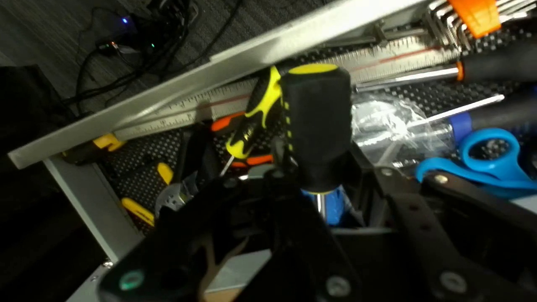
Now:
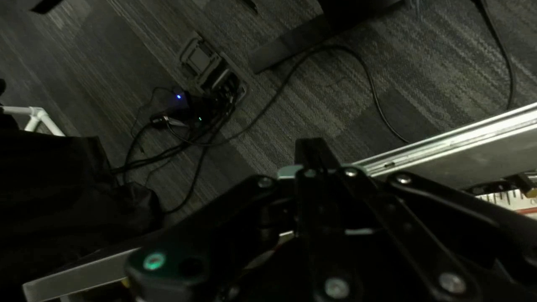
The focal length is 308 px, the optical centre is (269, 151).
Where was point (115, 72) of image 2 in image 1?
out of view
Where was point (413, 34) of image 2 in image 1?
out of view
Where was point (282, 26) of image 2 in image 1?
out of view
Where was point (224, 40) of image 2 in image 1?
out of view
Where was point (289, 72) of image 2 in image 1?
out of view
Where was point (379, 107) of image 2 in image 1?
hidden
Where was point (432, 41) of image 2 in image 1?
out of view
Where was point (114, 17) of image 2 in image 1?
out of view
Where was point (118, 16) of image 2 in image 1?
out of view
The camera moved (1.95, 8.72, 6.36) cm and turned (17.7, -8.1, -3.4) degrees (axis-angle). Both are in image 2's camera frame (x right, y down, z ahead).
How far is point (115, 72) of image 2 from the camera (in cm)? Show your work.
In image 1: out of view, so can't triangulate
Depth by eye ≈ 144.7 cm
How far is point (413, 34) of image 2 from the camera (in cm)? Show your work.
In image 1: out of view, so can't triangulate
Depth by eye ≈ 102.9 cm
